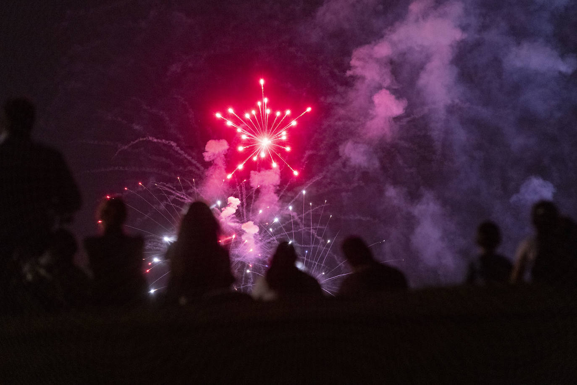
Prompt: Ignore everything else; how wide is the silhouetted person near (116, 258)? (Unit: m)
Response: 0.399 metres

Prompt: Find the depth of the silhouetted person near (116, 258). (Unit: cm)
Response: 290.2 centimetres

